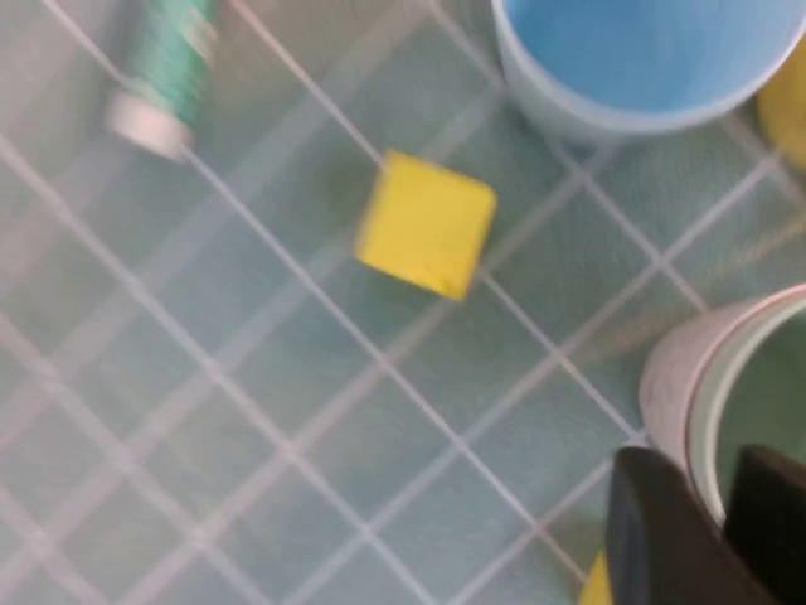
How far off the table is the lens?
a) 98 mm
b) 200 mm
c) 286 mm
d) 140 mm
c)
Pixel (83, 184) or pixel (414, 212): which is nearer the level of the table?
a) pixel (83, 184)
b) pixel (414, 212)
a)
